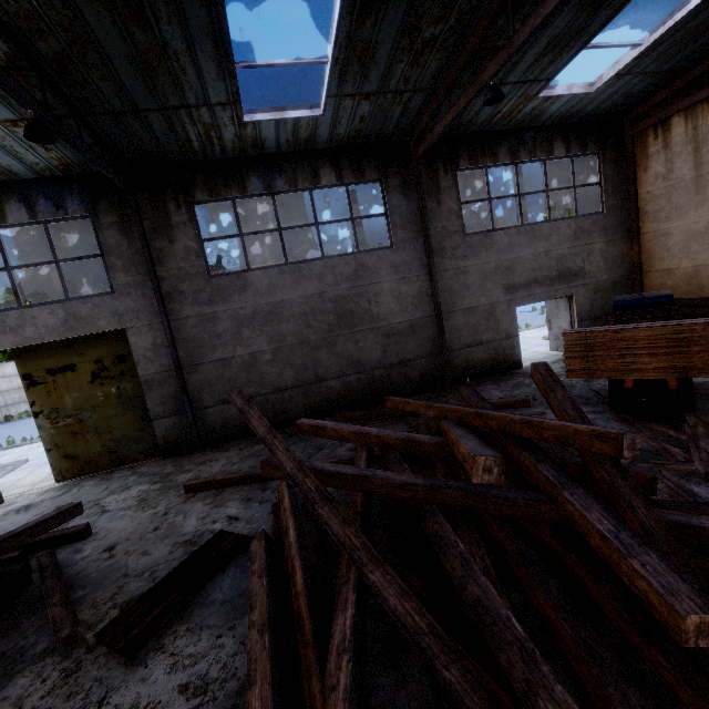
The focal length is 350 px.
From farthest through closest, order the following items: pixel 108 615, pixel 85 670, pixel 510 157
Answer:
pixel 510 157 → pixel 108 615 → pixel 85 670

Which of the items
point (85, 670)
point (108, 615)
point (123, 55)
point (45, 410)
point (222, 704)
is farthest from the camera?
point (45, 410)

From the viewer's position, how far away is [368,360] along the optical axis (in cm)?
1128

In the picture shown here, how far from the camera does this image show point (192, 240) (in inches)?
386

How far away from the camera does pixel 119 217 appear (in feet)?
30.7

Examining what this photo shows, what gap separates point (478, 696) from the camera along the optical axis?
250 cm

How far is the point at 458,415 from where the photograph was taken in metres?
5.62

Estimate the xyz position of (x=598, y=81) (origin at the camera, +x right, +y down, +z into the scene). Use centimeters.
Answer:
(689, -770, 1000)

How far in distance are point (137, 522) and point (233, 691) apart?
470 cm

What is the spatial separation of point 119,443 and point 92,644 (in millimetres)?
6923

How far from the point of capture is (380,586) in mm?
3193

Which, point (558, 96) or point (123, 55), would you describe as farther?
point (558, 96)

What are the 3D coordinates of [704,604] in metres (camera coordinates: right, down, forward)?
(2.13, 1.52, 2.16)

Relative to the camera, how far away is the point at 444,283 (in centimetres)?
1155

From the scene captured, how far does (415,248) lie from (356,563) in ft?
31.7

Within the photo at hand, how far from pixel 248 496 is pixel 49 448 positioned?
6.82 metres

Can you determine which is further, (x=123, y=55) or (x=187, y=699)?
(x=123, y=55)

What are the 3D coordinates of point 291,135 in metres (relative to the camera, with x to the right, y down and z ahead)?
(-1.66, -5.79, 9.38)

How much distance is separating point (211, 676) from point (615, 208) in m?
16.4

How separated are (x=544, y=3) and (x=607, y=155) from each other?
9111mm

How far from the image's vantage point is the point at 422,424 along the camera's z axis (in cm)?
676

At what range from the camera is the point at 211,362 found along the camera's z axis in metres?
10.3

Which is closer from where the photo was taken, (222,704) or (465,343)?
(222,704)
